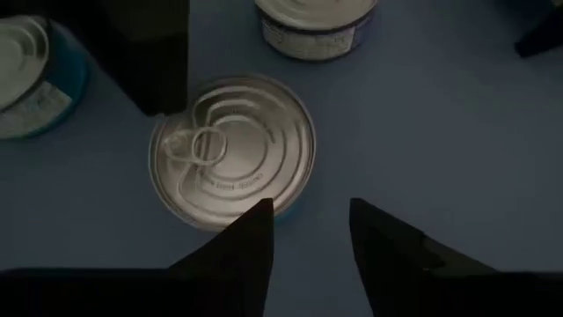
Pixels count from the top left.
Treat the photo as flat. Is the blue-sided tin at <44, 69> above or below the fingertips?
Above.
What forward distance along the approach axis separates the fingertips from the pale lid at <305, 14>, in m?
Roughly 0.097m.
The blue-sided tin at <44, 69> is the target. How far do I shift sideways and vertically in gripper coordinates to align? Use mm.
153mm left / 47mm up.
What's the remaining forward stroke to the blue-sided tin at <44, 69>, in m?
Roughly 0.081m.
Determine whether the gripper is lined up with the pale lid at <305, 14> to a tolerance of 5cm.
No.
